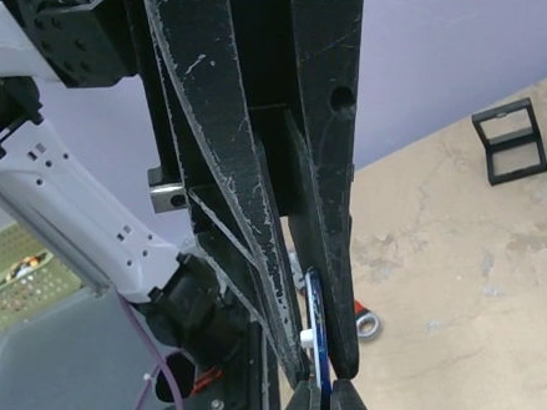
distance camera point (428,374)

497 mm.

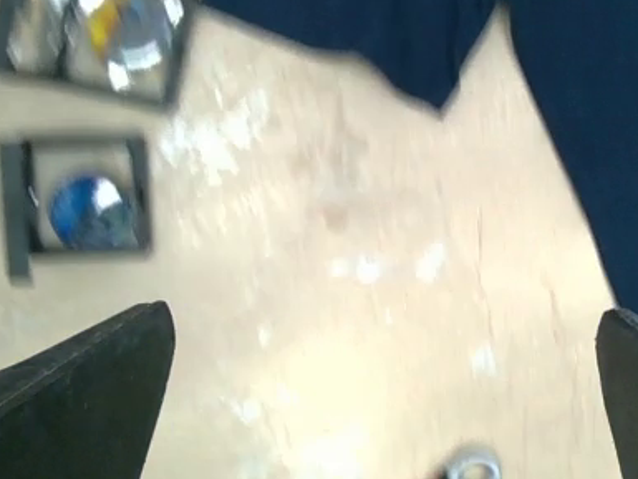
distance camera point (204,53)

416 mm.

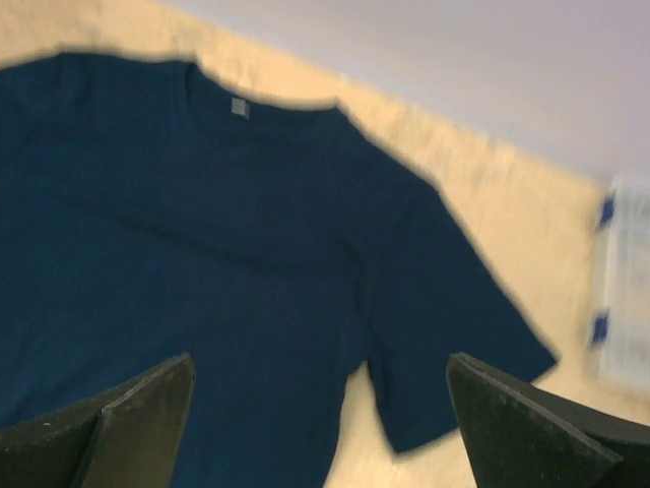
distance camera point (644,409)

387 mm.

